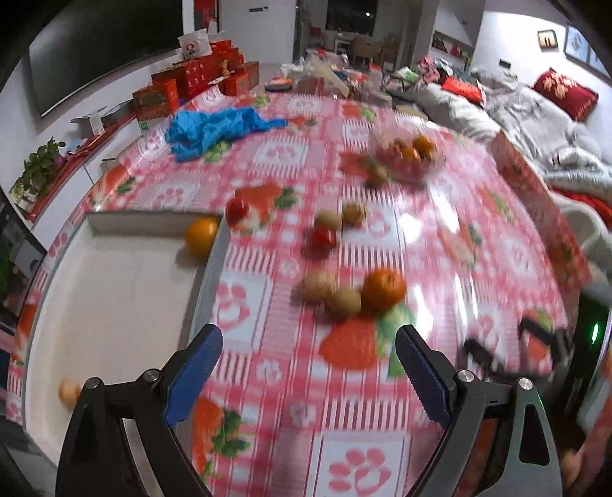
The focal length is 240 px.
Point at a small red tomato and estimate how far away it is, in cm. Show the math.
Location: (324, 237)
Opposite edges: (311, 237), (336, 237)
Apparent span = 336 - 311 = 25 px
Real span ≈ 2.3 cm
Depth = focal length × real span / apparent span = 240 × 2.3 / 25 = 22.1 cm
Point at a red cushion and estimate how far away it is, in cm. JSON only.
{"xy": [462, 88], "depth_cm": 139.4}
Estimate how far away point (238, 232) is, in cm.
23.8
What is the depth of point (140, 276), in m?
0.193
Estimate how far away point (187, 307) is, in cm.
18.3
